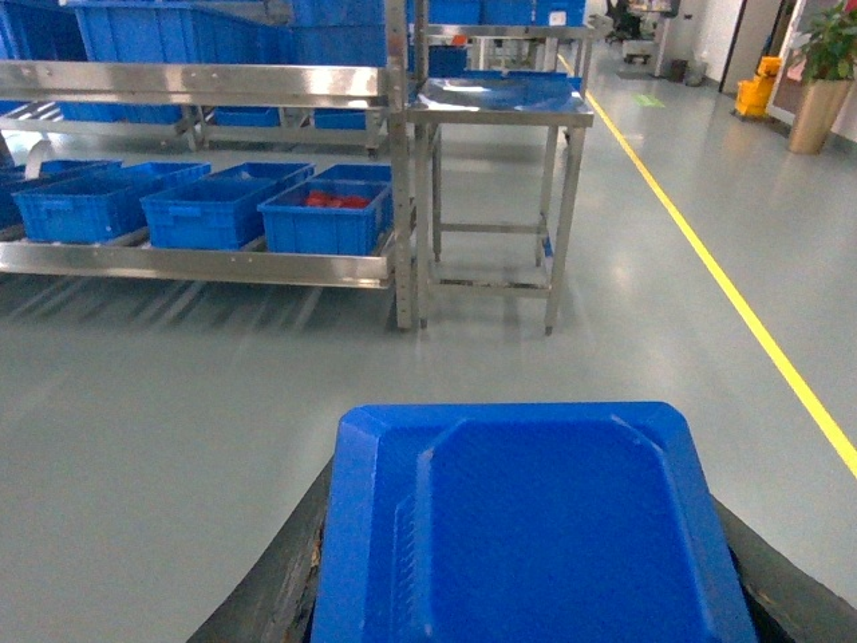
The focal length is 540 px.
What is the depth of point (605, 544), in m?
0.063
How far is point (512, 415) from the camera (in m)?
0.071
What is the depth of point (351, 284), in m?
1.728
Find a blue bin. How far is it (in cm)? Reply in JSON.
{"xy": [504, 523], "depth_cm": 6.4}
